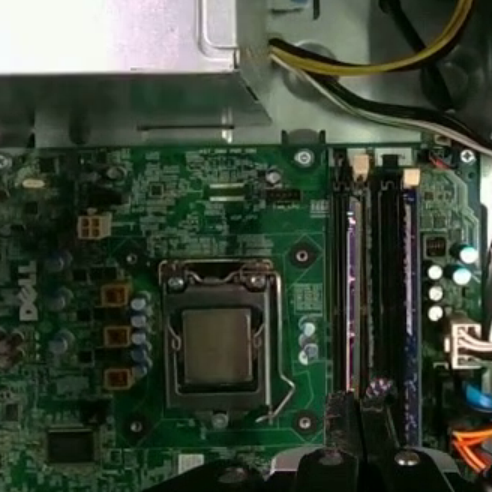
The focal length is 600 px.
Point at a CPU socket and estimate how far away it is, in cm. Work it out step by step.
Pixel: (218, 300)
Edge pixels: (219, 261), (222, 410)
Size in pixels = sqrt((222 - 219)^2 + (410 - 261)^2) = 149 px
Actual size ≈ 6.6 cm
Depth = focal length * actual size / size in pixels = 600 * 6.6 / 149 = 26.6 cm
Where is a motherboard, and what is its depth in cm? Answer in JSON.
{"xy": [140, 300], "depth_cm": 25.5}
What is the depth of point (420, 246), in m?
0.258
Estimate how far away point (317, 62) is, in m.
0.241
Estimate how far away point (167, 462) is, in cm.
26.4
